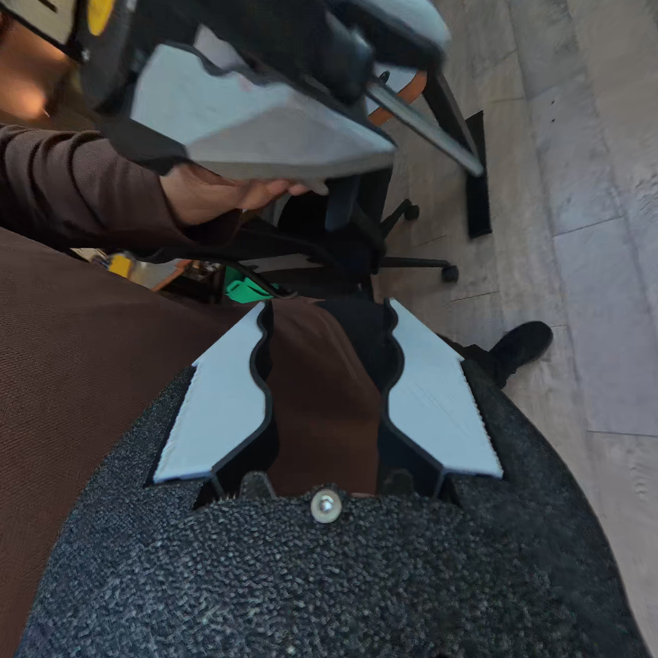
depth reading for the surface at 616,246 - 31.1 in
camera-to-surface at 343,293 distance - 37.9 in
distance camera to the surface at 396,170 - 56.9 in
camera proximity the surface at 366,145 vs the surface at 289,327 - The surface at 366,145
far object the surface at 102,442 vs the surface at 502,573 - The surface at 102,442
measured distance the surface at 366,145 to the surface at 289,327 - 8.7 in
